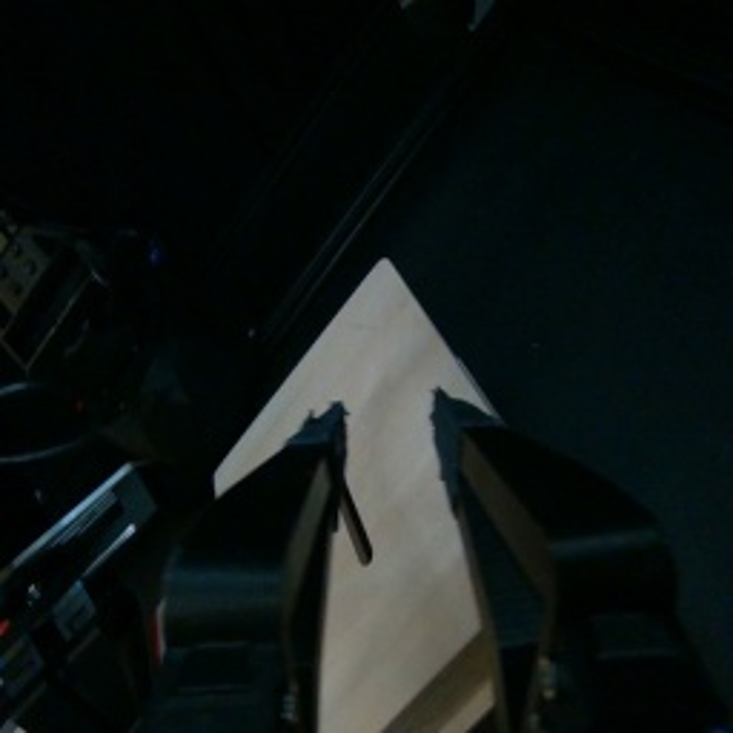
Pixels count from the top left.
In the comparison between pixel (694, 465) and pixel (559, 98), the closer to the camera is pixel (694, 465).
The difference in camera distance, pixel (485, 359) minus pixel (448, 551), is 0.116 meters.
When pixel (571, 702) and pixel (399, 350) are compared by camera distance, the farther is pixel (399, 350).
